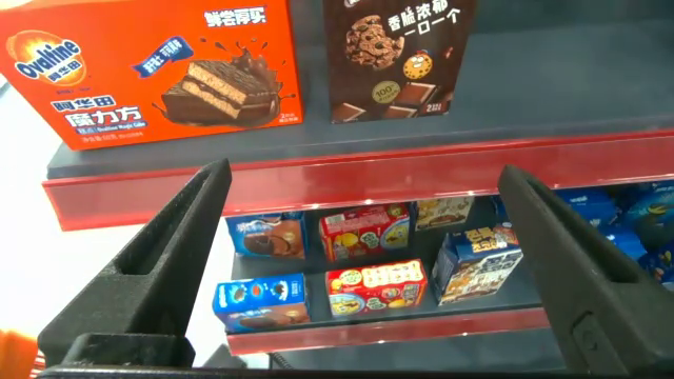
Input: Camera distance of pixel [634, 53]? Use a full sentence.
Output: Pixel [634, 53] has a depth from the camera of 0.298 metres.
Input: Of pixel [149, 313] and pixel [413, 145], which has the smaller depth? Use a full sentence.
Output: Looking at pixel [149, 313] and pixel [413, 145], what sits nearer the lens is pixel [149, 313].
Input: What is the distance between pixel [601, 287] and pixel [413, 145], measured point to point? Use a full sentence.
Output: distance from pixel [601, 287] to pixel [413, 145] is roughly 0.171 metres
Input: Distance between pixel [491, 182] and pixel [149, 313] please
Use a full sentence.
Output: A string stretched from pixel [491, 182] to pixel [149, 313] would measure 0.236 metres.
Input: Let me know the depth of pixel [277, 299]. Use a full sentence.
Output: The depth of pixel [277, 299] is 0.477 metres.
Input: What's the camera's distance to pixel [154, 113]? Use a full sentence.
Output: Measured from the camera, pixel [154, 113] is 0.228 metres away.
